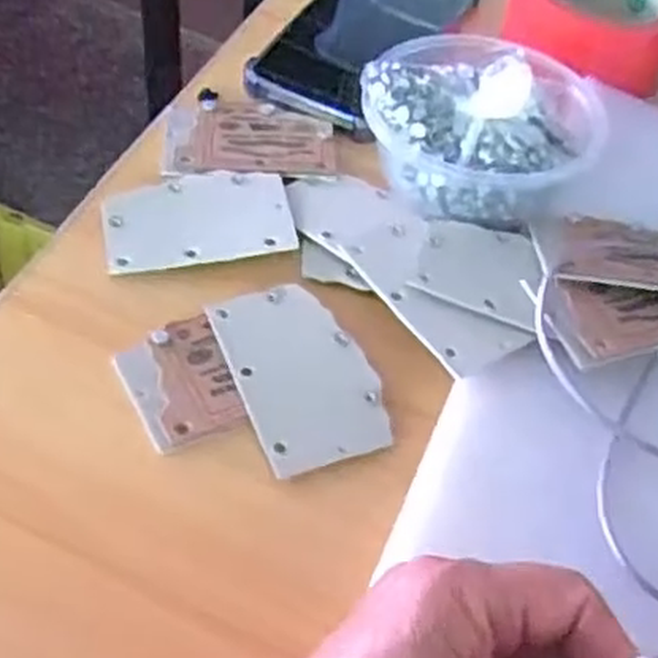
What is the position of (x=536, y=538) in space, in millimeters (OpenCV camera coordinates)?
(77, 78, 331)

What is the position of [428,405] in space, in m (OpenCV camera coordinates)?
(0.041, 0.031, 0.368)

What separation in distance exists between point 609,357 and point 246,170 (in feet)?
0.63

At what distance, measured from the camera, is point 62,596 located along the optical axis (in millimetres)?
310

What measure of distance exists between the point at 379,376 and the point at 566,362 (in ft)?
0.26

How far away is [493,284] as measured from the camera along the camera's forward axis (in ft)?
1.29

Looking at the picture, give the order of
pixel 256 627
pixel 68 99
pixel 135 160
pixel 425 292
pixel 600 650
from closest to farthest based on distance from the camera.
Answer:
pixel 600 650, pixel 256 627, pixel 425 292, pixel 135 160, pixel 68 99

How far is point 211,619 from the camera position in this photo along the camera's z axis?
311 millimetres

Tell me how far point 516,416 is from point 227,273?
144 mm

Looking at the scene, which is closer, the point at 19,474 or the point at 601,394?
the point at 19,474

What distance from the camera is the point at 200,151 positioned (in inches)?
17.72

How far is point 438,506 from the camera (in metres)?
0.34

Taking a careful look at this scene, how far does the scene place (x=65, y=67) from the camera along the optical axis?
185.5cm

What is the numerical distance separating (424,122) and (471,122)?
0.02 m

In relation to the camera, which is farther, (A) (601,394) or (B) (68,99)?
(B) (68,99)

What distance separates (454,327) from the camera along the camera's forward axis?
0.38m

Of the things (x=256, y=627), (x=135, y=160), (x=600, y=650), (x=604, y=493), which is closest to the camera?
(x=600, y=650)

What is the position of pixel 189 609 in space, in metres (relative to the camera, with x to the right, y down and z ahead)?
(-0.049, 0.099, 0.314)

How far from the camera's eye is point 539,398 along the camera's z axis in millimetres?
367

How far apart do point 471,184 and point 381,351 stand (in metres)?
0.09

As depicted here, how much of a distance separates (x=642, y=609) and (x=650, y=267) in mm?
160

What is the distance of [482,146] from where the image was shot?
0.41 meters

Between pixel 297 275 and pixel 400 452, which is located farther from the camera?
pixel 297 275
